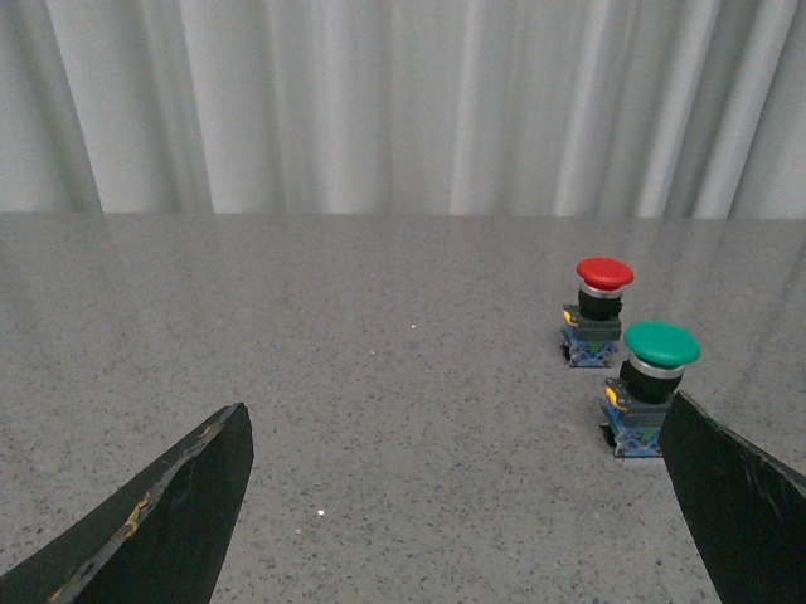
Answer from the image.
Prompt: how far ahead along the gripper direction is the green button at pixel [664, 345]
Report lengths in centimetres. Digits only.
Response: 14.5

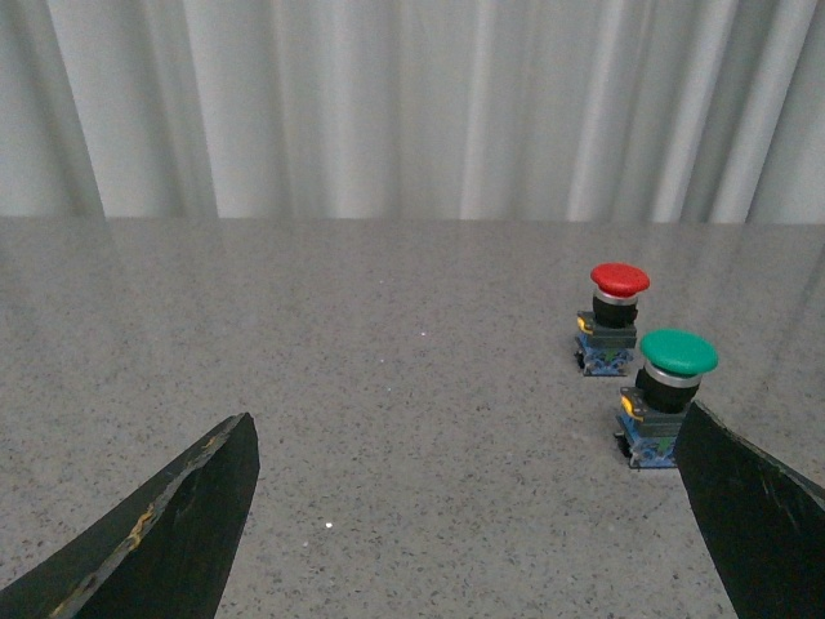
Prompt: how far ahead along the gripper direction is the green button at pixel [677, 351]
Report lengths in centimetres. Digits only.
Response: 14.6

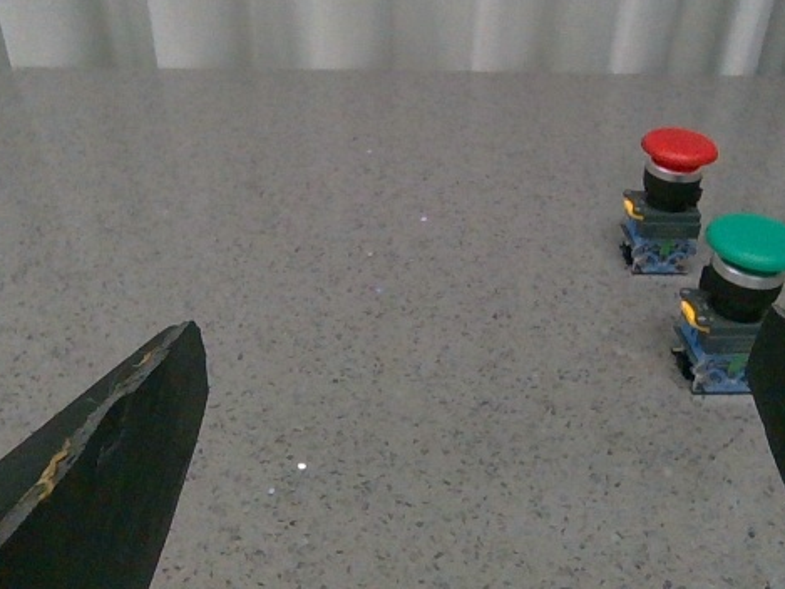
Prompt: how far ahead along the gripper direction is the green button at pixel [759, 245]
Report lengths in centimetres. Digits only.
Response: 14.5

